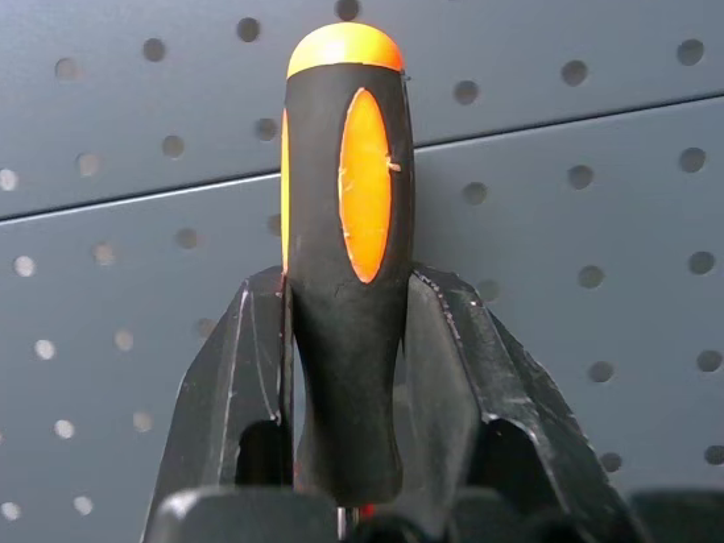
Need the long screwdriver's length. Give it in centimetres. Leave out the unit. 8
Judging by the image, how wide do you think the long screwdriver is, in centimetres? Leave out the unit. 2
What distance separates the long screwdriver from the camera, in centimetres? Leave out the unit. 9
